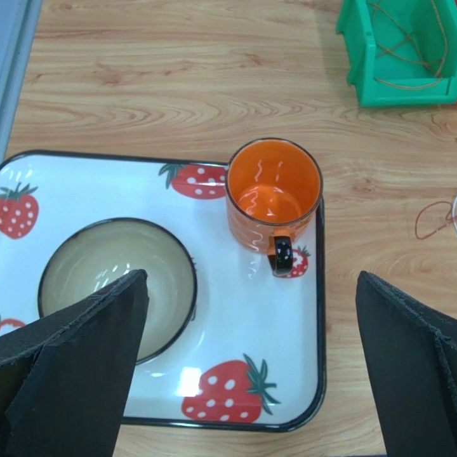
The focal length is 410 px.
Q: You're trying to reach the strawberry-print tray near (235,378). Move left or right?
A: left
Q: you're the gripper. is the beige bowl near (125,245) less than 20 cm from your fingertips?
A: no
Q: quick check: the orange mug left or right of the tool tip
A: right
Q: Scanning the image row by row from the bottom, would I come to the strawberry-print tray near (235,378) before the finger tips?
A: yes
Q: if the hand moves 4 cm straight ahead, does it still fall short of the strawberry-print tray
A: yes
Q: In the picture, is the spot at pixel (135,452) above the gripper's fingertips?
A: no
